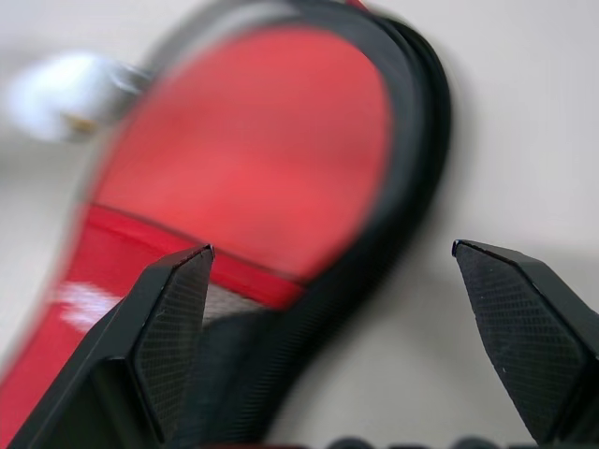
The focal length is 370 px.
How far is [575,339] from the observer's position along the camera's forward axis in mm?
60

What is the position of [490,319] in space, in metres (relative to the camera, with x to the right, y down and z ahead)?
(0.046, 0.022, 0.085)

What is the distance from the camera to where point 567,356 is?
61 millimetres

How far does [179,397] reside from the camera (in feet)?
0.24

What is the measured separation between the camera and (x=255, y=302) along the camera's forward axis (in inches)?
5.13

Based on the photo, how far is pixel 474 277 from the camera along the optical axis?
9.4cm

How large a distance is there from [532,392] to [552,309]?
0.02m

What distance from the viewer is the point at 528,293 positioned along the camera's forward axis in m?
0.07

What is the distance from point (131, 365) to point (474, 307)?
0.264ft

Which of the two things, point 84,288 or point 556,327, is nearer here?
point 556,327

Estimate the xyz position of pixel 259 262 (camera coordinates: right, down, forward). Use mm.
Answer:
(-13, 14, 137)

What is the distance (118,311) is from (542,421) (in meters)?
0.08

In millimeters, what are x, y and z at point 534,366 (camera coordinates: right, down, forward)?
(46, 27, 69)

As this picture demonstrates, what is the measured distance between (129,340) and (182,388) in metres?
0.02

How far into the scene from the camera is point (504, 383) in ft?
0.26

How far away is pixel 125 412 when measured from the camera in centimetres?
6.1

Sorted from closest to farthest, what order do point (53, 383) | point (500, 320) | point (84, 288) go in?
point (53, 383), point (500, 320), point (84, 288)

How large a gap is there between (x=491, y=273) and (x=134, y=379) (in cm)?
7.8

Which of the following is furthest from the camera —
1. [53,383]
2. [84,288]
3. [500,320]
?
[84,288]

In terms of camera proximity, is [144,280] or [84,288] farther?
[84,288]

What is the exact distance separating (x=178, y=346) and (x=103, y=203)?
13.5 centimetres

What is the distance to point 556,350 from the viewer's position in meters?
0.06

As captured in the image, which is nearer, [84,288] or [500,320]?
[500,320]
